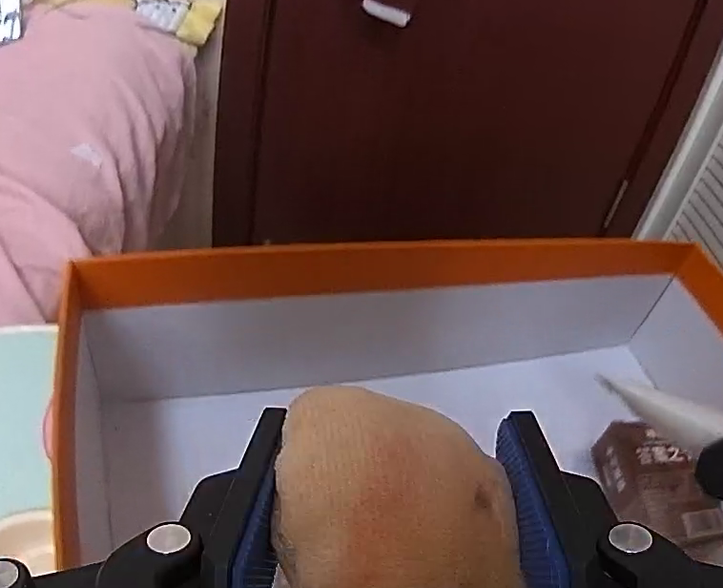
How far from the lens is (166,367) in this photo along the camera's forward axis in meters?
0.18

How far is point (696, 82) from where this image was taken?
0.85 meters

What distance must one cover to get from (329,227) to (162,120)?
1.640ft

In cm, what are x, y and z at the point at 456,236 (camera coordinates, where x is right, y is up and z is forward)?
(17.5, 10.7, 107.3)

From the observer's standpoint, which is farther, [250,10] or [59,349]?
[250,10]

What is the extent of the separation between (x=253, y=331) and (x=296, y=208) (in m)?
0.85

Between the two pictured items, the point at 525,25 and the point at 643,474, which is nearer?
the point at 643,474

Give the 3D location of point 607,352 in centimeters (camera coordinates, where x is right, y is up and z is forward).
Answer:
(11.5, -2.8, 25.9)

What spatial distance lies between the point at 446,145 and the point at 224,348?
82.1cm

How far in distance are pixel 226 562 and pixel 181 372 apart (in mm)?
122

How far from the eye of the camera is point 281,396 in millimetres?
209

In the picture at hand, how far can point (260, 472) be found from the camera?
0.09 metres

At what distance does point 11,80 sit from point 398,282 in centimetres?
56.8

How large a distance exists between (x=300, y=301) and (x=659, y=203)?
3.300ft

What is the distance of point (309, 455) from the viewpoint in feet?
0.31

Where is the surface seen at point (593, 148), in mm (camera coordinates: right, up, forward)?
(405, 254, 949)

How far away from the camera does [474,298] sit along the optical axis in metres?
0.21

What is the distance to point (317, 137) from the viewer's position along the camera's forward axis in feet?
3.05

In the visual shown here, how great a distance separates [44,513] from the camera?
0.16 meters

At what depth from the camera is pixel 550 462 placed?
0.312 ft

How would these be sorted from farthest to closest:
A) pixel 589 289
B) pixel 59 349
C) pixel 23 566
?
pixel 589 289 > pixel 59 349 > pixel 23 566

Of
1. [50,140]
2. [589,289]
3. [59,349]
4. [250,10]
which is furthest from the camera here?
[250,10]
